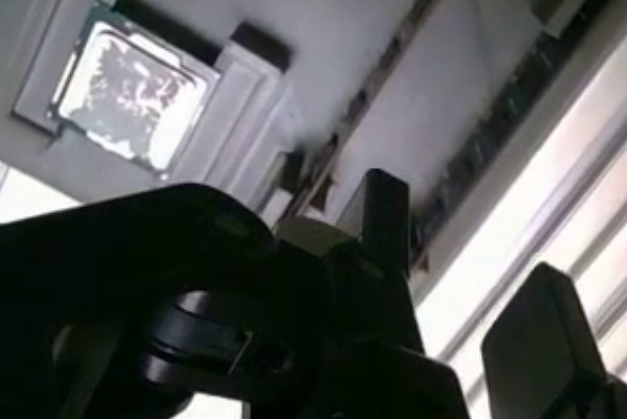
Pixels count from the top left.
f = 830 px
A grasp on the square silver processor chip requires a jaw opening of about 3.7cm.
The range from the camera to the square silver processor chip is 22.7cm.
